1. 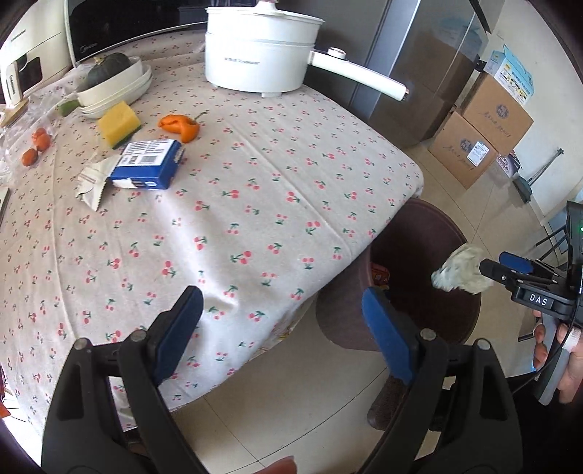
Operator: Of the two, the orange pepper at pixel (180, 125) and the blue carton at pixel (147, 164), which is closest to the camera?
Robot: The blue carton
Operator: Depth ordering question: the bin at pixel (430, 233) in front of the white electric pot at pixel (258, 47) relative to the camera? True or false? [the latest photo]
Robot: False
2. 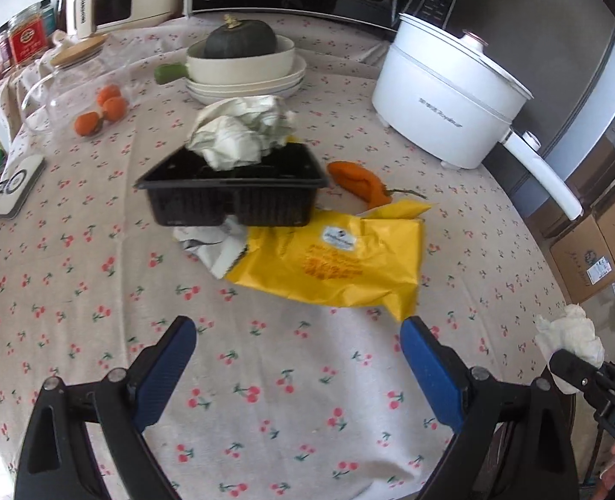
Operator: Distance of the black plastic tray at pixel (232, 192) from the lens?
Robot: Around 0.140 m
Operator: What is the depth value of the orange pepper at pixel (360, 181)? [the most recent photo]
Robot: Around 0.236 m
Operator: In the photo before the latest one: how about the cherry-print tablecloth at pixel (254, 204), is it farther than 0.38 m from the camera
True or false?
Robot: False
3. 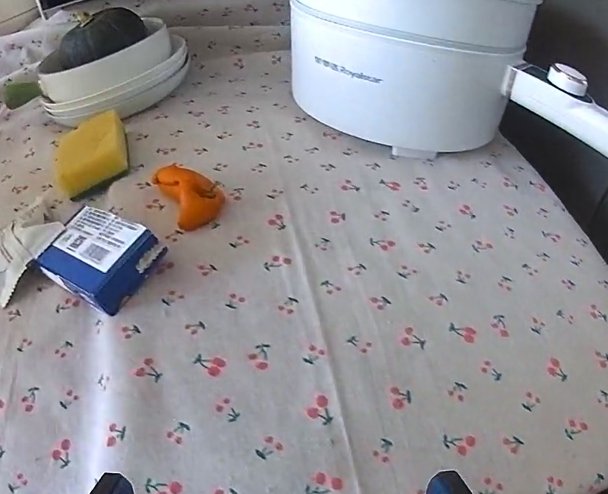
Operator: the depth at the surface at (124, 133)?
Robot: Around 0.401 m
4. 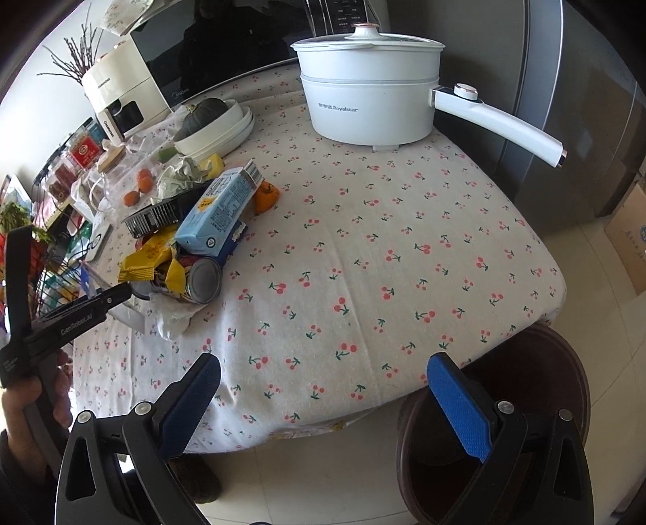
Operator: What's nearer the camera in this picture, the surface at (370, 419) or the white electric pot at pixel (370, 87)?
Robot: The white electric pot at pixel (370, 87)
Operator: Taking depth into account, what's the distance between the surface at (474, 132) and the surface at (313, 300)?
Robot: Around 0.497 m
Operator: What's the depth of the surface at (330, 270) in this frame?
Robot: Around 0.244 m
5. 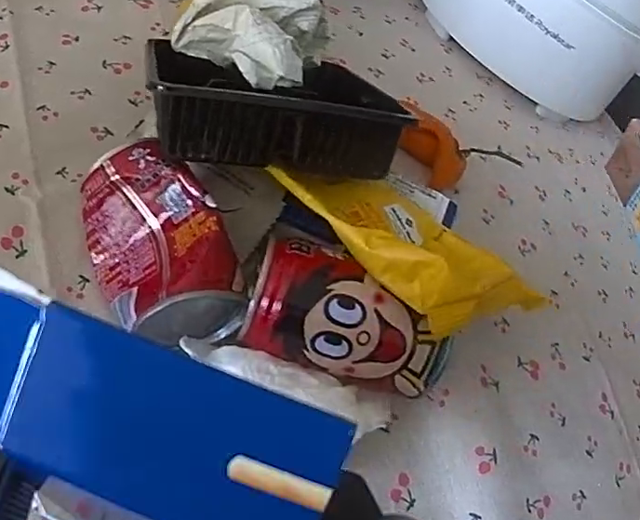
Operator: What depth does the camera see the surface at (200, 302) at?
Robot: Around 0.208 m
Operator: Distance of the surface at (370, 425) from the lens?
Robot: Around 0.235 m
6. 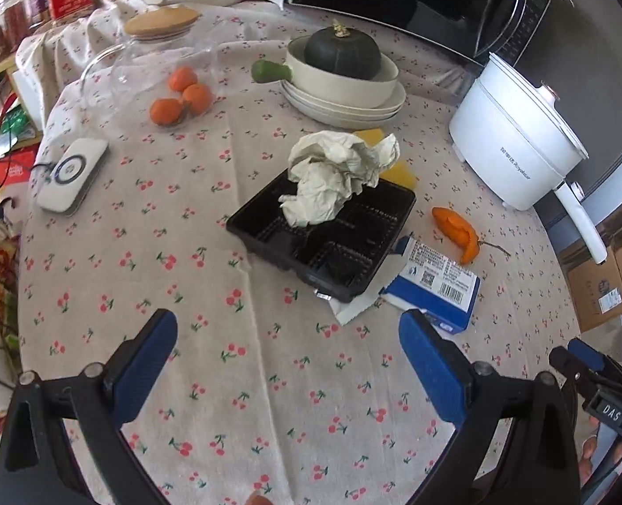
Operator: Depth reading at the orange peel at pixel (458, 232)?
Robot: Around 0.265 m
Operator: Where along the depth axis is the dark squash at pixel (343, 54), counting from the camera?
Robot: Around 0.254 m
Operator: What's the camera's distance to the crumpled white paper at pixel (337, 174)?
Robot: Around 0.199 m
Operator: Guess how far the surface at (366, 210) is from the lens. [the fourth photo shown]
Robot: Around 0.278 m
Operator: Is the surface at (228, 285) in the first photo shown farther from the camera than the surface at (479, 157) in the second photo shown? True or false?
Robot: False
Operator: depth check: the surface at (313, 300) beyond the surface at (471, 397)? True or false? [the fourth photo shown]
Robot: True
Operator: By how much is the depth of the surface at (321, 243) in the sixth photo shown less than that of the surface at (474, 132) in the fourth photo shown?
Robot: 0.184 m
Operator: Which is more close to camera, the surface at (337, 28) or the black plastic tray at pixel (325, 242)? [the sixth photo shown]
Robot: The black plastic tray at pixel (325, 242)
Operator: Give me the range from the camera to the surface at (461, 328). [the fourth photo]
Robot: Around 0.194 m
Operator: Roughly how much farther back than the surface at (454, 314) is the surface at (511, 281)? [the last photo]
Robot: Around 0.076 m
